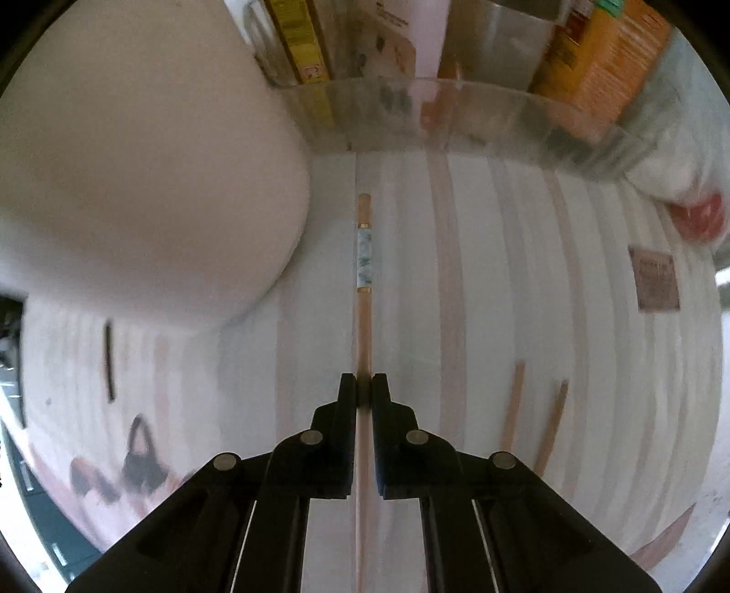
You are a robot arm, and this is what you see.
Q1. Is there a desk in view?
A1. Yes

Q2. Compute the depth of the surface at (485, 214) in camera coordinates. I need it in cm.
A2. It's about 15 cm away.

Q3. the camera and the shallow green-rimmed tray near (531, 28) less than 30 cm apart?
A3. I can't see the shallow green-rimmed tray here.

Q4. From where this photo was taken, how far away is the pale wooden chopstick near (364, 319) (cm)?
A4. About 13 cm.

